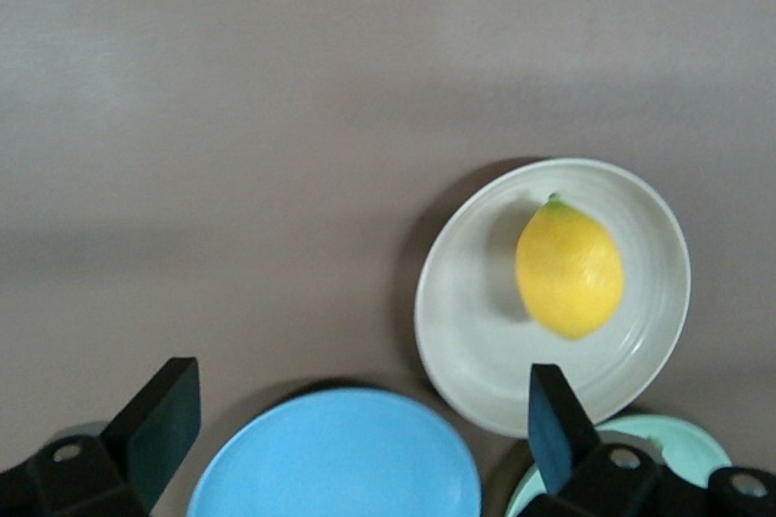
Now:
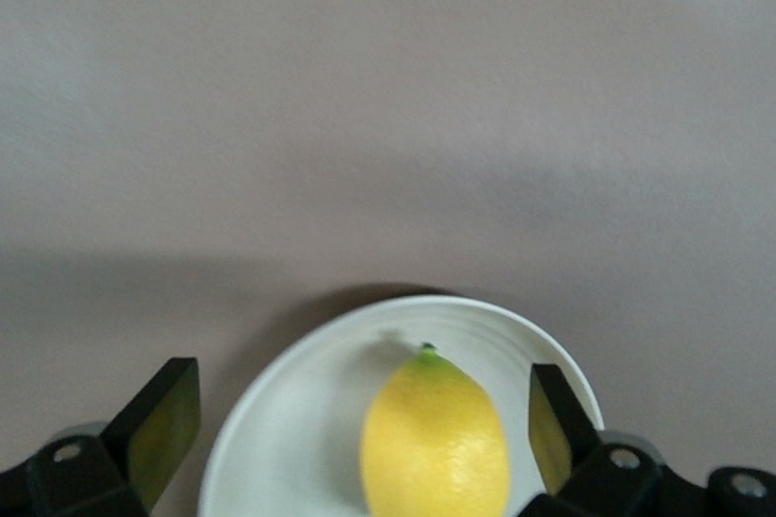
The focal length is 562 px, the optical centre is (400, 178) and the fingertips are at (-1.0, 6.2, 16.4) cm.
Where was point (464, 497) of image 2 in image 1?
[595, 289]
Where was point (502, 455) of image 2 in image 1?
[616, 258]
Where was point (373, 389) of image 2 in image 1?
[518, 232]
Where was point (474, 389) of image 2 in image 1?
[591, 220]
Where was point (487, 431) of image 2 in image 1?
[604, 244]
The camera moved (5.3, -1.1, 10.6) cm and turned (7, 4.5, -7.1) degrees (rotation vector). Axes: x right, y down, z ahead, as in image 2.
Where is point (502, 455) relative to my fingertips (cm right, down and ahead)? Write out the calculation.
In image 1: (616, 258)
Lens distortion: small
Corrected for the turn = (616, 258) rotated by (-7, -4.5, 7.1) degrees = (556, 350)
Disparity in y = 350 - 455 = -105 px
Pixels from centre = 350 - 178 = 172 px
Depth = (focal length × move down - pixels from centre × move ahead) / disparity = (562 × (-1.1) - 172 × 10.6) / (-105) = (-618.2 - 1823.2) / (-105) = -2441.4 / (-105) = 23.3 cm
Right of the camera ≈ 4.2 cm
Down from the camera ≈ 11.6 cm
Offset = (right, down, depth) - fingertips = (4.2, 11.6, 23.3) - (-1.0, 6.2, 16.4) = (5.2, 5.4, 6.9) cm
Between the fingers? no
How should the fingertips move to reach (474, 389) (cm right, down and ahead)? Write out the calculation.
In image 1: (591, 220)
Lens distortion: small
Corrected for the turn = (591, 220) rotated by (-7, -4.5, 7.1) degrees = (535, 309)
Disparity in y = 309 - 389 = -80 px
Pixels from centre = 309 - 178 = 131 px
Depth = (focal length × move down - pixels from centre × move ahead) / disparity = (562 × (-1.1) - 131 × 10.6) / (-80) = (-618.2 - 1388.6) / (-80) = -2006.8 / (-80) = 25.1 cm
Right of the camera = (x - centre x) × depth / focal length = (474 - 400) × 25.1 / 562 = 3.3 cm
Down from the camera = (y - centre y) × depth / focal length = (389 - 178) × 25.1 / 562 = 9.4 cm
Offset = (right, down, depth) - fingertips = (3.3, 9.4, 25.1) - (-1.0, 6.2, 16.4) = (4.3, 3.2, 8.7) cm
Between the fingers? no
